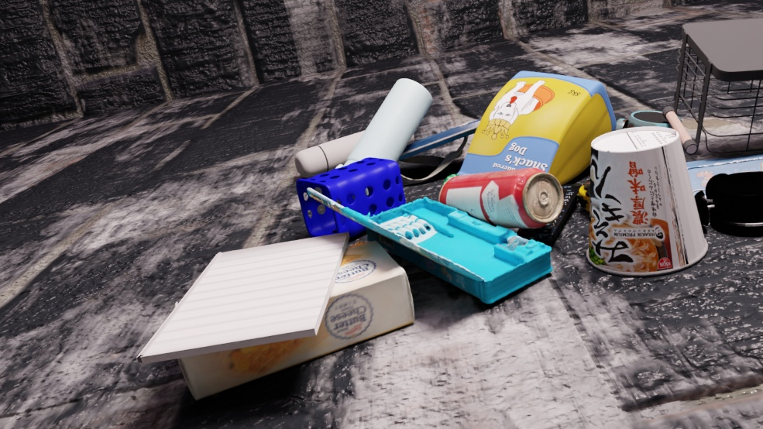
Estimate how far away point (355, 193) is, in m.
0.906
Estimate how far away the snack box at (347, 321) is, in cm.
67.5
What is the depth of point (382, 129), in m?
1.040
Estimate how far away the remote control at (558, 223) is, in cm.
85.9
